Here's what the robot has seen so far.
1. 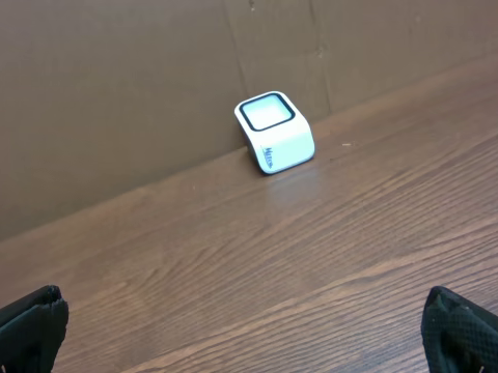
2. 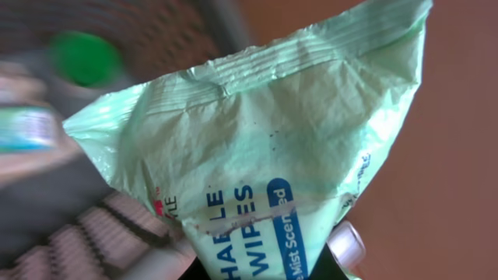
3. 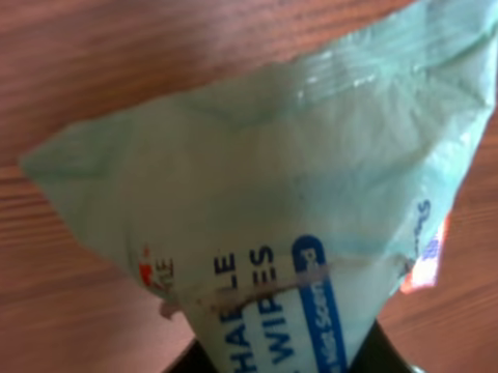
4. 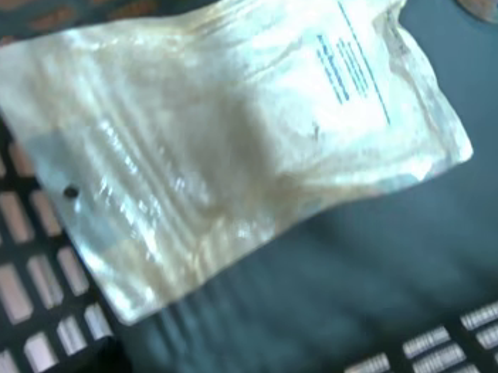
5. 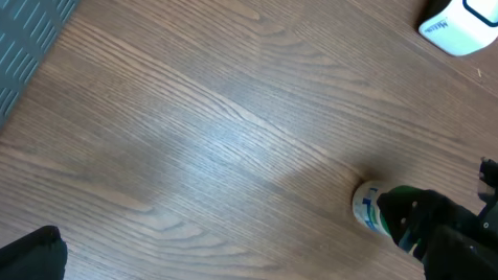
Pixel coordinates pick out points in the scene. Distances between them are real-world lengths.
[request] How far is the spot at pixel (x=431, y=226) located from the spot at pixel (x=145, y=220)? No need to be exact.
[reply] Just about 12 inches.
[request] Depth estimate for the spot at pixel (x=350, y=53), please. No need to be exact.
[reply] It's about 19 inches away.
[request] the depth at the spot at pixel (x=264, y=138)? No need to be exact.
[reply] 18 inches or so.
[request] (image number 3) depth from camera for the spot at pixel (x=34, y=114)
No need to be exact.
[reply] About 7 inches.
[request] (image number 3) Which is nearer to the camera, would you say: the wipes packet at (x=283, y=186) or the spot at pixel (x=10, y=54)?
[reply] It looks like the spot at pixel (x=10, y=54) is nearer.
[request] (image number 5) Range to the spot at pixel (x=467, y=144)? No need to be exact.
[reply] Its depth is about 21 inches.
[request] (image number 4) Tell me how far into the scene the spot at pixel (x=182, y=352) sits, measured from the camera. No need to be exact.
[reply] 11 inches, roughly.
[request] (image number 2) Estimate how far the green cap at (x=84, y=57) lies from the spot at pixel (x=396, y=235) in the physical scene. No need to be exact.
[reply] Straight line: 29 inches.
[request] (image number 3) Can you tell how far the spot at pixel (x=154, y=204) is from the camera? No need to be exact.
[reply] I'd estimate 8 inches.
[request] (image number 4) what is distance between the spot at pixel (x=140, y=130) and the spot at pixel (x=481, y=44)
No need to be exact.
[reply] I'd say 8 inches.
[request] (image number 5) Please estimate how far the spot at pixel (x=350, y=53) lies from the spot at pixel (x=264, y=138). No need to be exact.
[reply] They're about 7 inches apart.
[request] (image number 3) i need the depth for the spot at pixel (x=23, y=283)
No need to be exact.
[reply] Looks like 8 inches.
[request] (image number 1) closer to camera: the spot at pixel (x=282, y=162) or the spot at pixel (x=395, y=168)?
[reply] Going with the spot at pixel (x=395, y=168).
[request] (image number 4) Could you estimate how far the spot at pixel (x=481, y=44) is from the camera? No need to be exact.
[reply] The camera is 10 inches from the spot at pixel (x=481, y=44).
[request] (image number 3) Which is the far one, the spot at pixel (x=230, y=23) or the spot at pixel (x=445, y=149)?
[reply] The spot at pixel (x=445, y=149).
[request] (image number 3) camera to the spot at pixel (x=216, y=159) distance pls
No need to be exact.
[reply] About 8 inches from the camera.
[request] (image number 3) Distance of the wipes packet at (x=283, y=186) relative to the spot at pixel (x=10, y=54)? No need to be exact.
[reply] Approximately 6 inches.
